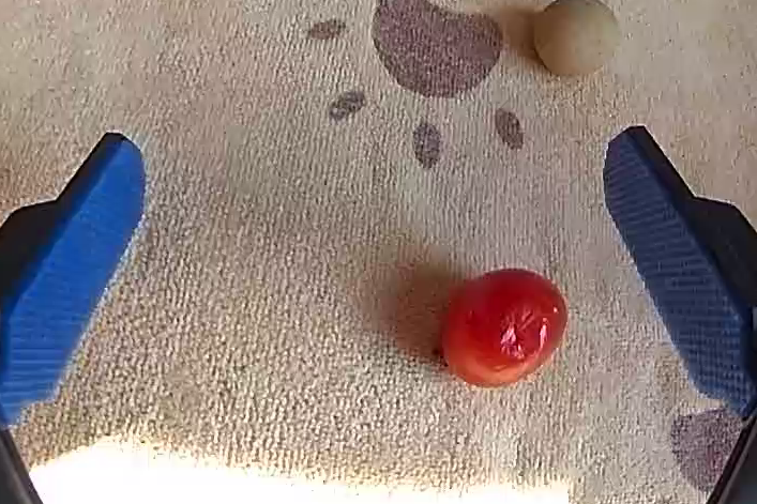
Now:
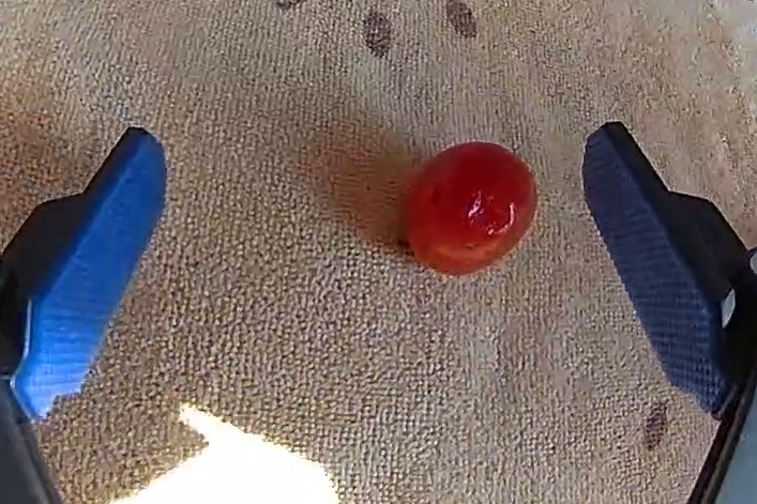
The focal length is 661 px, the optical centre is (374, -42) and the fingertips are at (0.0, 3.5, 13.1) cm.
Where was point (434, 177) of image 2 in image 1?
[472, 302]
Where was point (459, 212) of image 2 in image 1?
[493, 337]
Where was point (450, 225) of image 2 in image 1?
[483, 347]
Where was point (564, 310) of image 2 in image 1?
[583, 417]
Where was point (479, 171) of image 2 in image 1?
[515, 299]
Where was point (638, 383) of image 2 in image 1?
[645, 482]
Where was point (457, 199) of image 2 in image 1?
[492, 325]
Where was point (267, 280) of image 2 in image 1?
[308, 385]
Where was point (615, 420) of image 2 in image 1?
out of view
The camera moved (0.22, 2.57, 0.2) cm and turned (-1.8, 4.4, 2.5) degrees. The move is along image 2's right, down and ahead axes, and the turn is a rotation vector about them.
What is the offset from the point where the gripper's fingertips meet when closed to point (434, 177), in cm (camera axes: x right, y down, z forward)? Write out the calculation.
In image 1: (472, 302)
Lens distortion: too large to triangulate
Estimated depth: about 13.5 cm
Right of the camera: about 1.3 cm
Down from the camera: about 4.7 cm
From the fingertips = (right, down, depth) - fingertips = (1.3, 4.7, 13.5) - (0.0, 3.5, 13.1) = (1.3, 1.2, 0.4) cm
Is that point where the fingertips would close? maybe
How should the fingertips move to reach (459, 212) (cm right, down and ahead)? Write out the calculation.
In image 1: (493, 337)
Lens distortion: too large to triangulate
Estimated depth: about 12.7 cm
Right of the camera: about 1.7 cm
Down from the camera: about 5.2 cm
From the fingertips = (right, down, depth) - fingertips = (1.7, 5.2, 12.7) - (0.0, 3.5, 13.1) = (1.7, 1.7, -0.4) cm
Is that point where the fingertips would close? maybe
